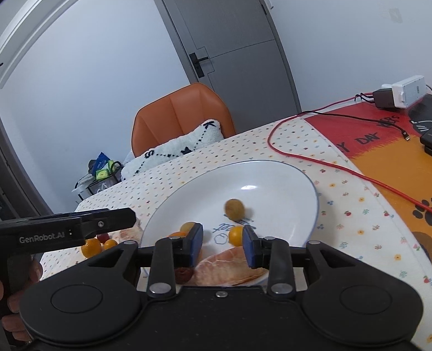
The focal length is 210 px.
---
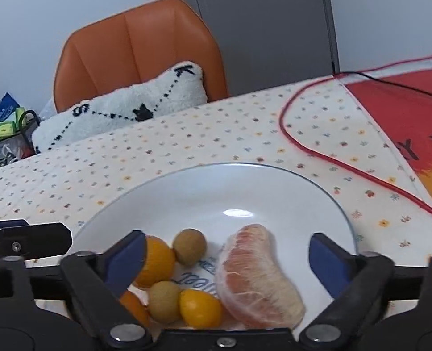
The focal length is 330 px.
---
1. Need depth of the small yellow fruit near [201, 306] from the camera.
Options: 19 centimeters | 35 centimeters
19 centimeters
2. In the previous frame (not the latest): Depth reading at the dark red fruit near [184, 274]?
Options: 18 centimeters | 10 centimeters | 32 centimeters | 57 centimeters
18 centimeters
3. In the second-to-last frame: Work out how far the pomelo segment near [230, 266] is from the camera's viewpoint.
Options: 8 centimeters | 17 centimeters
17 centimeters
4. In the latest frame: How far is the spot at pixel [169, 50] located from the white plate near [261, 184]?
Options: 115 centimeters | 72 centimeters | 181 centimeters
72 centimeters
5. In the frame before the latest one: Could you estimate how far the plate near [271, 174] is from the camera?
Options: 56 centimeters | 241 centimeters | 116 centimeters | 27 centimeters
27 centimeters
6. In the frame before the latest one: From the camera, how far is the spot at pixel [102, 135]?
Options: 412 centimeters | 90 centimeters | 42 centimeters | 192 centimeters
192 centimeters
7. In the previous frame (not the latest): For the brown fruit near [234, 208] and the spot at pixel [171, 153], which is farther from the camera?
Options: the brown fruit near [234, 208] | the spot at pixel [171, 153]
the spot at pixel [171, 153]
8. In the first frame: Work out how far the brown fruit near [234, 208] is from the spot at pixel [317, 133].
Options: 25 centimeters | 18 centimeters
25 centimeters
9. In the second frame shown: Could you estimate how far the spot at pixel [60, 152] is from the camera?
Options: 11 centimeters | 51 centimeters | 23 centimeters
51 centimeters
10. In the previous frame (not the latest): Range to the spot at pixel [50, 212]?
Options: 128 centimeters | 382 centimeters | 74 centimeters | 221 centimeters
221 centimeters
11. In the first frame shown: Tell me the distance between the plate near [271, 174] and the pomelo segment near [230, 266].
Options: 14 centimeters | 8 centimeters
14 centimeters
